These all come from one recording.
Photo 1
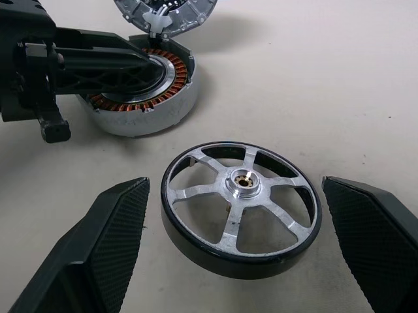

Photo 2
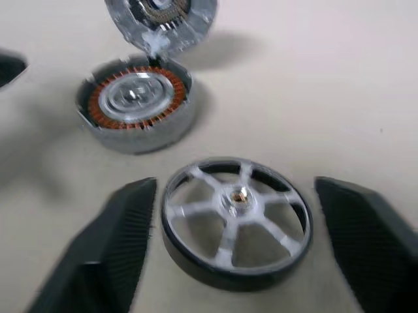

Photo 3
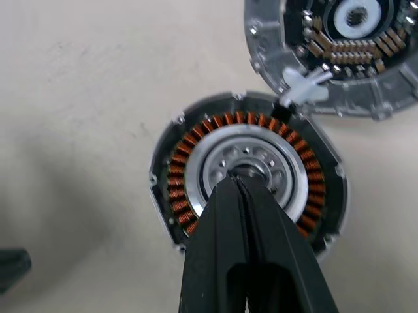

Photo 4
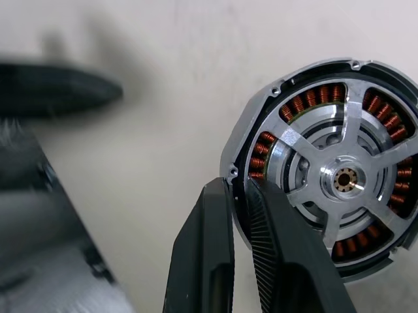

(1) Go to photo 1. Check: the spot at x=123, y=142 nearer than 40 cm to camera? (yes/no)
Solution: yes
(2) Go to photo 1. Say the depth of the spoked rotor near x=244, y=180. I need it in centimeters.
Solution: about 13.6 cm
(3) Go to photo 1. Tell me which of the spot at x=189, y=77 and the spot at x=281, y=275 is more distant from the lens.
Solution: the spot at x=189, y=77
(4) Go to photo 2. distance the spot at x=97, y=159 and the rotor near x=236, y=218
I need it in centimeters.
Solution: about 11.3 cm
